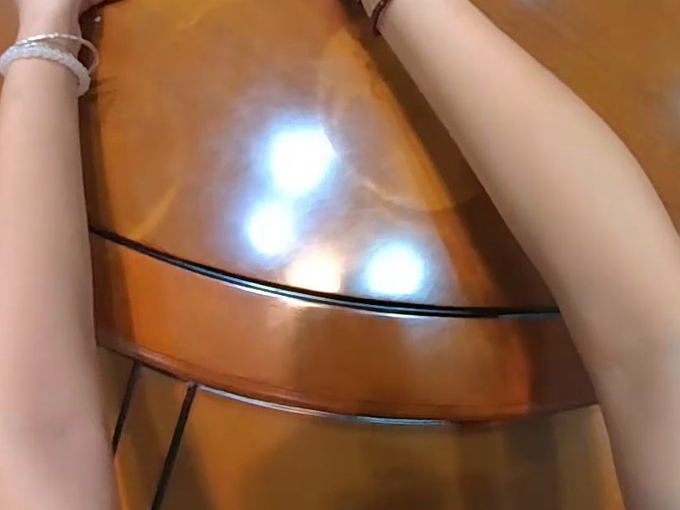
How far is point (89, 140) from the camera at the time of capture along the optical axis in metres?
0.29

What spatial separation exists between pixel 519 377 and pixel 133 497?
0.28 metres

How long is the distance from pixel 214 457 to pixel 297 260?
0.547 feet

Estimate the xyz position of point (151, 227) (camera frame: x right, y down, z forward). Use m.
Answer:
(-0.110, -0.015, 0.283)

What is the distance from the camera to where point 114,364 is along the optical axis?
33.9 cm

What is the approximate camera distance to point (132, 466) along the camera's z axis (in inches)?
13.27

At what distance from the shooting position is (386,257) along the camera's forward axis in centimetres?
28.5

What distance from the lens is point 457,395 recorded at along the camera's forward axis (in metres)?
0.28

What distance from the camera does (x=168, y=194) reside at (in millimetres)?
286

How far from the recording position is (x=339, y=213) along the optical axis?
286mm

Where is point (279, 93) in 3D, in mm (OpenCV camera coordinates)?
(-35, -96, 293)

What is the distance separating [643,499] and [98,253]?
0.994ft

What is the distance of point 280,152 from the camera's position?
0.29 m

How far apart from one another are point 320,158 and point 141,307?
13.5 centimetres

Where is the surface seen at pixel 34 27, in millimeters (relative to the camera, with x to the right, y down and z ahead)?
(-169, -126, 228)

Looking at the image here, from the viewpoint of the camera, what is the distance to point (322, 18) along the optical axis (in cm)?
30.0

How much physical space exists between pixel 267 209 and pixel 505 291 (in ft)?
0.47

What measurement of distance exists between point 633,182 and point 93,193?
288mm
